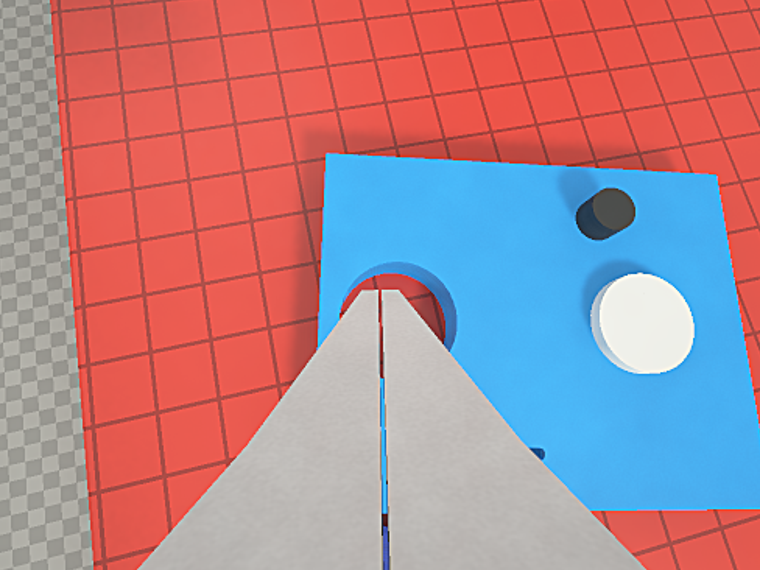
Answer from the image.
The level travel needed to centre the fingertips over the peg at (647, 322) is 13.7 cm.
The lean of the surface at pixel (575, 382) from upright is 90°.
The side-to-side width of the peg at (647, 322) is 4.6 cm.
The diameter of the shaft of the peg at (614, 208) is 2.1 cm.
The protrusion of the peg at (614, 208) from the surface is 1.8 cm.
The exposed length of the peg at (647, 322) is 0.9 cm.
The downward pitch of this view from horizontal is 78°.
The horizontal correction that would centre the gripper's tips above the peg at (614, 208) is 13.9 cm.
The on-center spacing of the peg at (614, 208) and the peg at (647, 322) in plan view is 5.4 cm.
